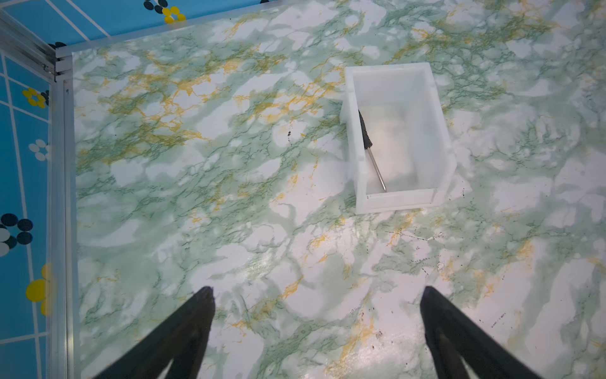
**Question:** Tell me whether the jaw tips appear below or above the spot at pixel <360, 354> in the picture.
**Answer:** In the picture, the jaw tips are above the spot at pixel <360, 354>.

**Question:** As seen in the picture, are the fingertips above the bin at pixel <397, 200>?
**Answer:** No.

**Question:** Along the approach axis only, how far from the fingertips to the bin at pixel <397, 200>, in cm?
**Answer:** 17.3 cm or so.

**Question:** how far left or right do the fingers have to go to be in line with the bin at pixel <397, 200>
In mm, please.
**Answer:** Probably 110 mm to the right.

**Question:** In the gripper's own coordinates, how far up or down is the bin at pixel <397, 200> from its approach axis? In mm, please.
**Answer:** You'd move 63 mm down.

